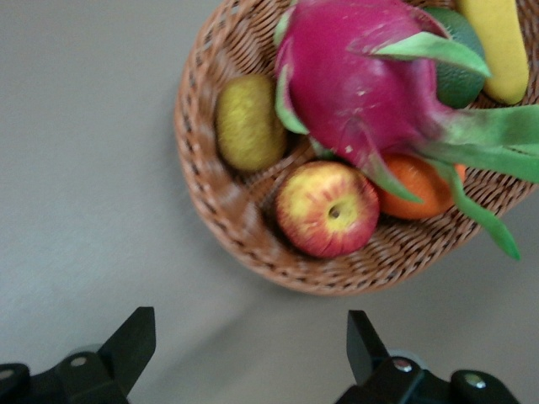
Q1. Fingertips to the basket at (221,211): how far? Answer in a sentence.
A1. The basket lies roughly 8.2 centimetres from the fingertips.

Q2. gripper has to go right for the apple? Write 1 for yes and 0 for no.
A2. 1

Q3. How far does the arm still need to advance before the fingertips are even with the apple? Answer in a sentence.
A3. The gripper's remaining advance to be level with the apple is 6.3 centimetres.

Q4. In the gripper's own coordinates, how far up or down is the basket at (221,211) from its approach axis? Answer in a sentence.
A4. In the gripper frame, the vertical correction needed to align with the basket at (221,211) is 5.3 centimetres up.

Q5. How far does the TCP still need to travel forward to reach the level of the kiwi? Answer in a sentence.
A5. Depth-wise, along the approach, the kiwi lies in front of the fingers by 6.4 centimetres.

